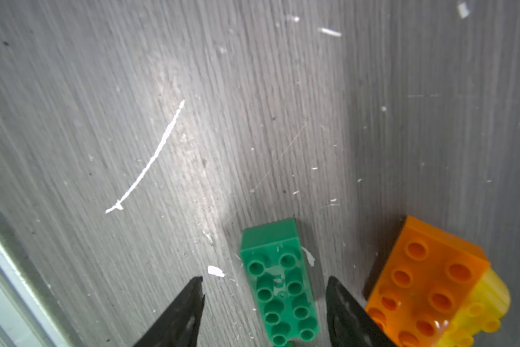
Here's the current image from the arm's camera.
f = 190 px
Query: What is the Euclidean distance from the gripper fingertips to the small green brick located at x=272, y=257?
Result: around 1.3 centimeters
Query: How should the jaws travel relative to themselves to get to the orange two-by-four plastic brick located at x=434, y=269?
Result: 7.8 centimeters right, 1.1 centimeters up, 0.1 centimeters forward
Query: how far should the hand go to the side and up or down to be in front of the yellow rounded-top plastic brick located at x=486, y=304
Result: 11.8 centimeters right, 1.7 centimeters down
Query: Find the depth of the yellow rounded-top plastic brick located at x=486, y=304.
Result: around 10.5 centimeters
